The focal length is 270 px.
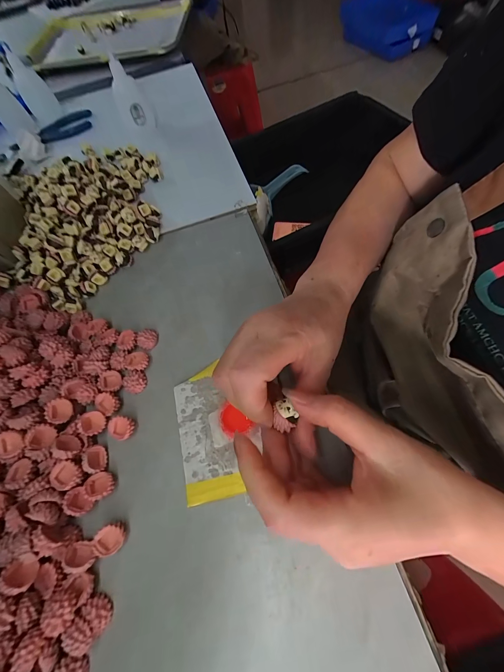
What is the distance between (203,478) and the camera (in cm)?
20.4

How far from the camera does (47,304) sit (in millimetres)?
271

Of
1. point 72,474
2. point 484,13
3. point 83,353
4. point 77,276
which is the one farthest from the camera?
point 484,13

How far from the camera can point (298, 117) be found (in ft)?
2.41

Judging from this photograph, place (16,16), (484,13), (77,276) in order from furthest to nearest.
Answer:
(484,13), (16,16), (77,276)

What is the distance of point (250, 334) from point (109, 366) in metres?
0.15

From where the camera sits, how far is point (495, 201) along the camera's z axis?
16.5cm

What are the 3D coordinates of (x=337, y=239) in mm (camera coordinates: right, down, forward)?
(82, -93, 262)

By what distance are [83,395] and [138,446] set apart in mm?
64

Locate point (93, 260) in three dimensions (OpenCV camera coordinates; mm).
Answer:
(-174, -83, 297)

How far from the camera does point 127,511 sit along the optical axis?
0.20 meters

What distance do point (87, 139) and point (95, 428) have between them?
1.520 feet

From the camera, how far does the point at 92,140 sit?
1.413 feet

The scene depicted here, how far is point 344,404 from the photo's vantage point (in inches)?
6.14

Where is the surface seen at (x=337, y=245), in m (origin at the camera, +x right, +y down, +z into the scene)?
(0.080, -0.085, 0.254)

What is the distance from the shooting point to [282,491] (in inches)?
5.25

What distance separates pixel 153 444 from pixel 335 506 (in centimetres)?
15.4

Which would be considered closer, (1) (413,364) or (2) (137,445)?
(2) (137,445)

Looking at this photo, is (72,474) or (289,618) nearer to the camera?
(289,618)

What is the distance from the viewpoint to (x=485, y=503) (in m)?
0.14

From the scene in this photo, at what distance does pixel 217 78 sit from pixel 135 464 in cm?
118.3

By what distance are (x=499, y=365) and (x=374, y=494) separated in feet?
0.43

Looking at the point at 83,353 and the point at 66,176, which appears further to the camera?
the point at 66,176
